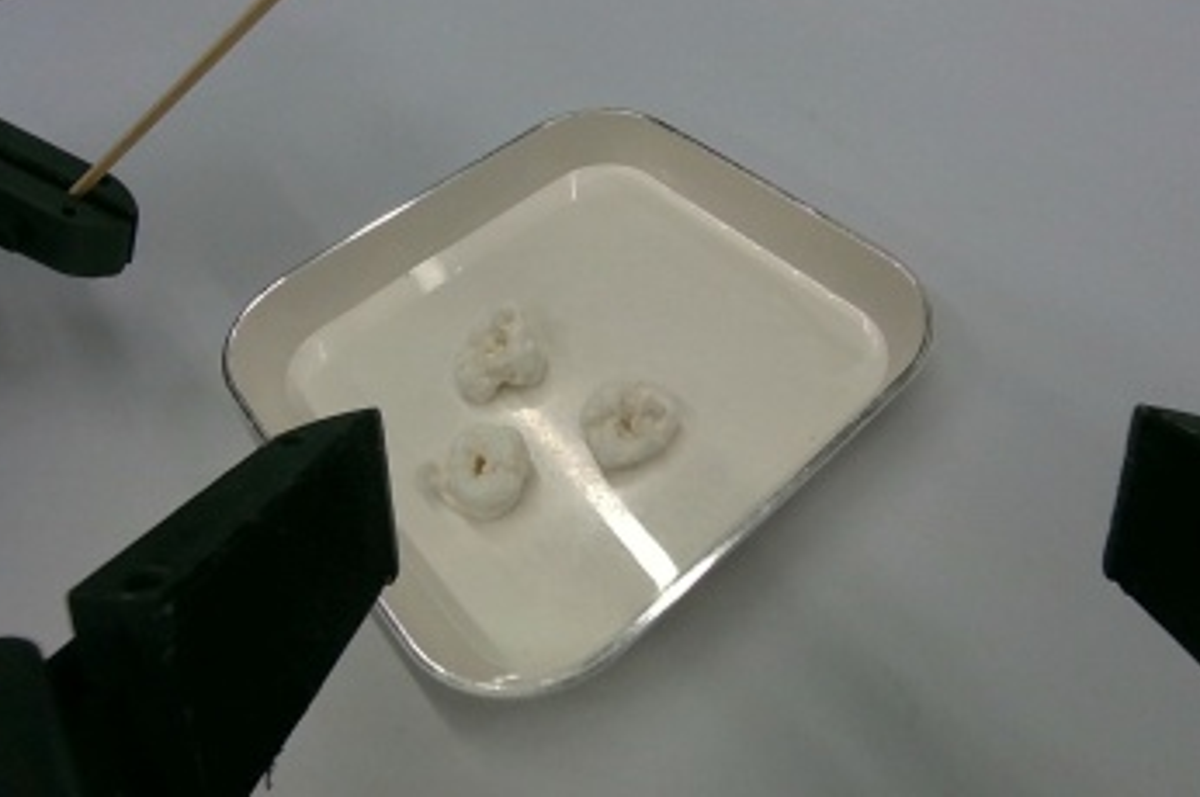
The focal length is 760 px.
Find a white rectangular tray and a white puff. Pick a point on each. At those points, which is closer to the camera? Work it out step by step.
White rectangular tray: pixel (688, 285), depth ≈ 22.4 cm
White puff: pixel (632, 410), depth ≈ 18.9 cm
Compare the depths: 18.9 < 22.4
Closer: white puff
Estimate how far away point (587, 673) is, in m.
0.143
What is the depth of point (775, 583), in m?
0.170
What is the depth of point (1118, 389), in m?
0.193
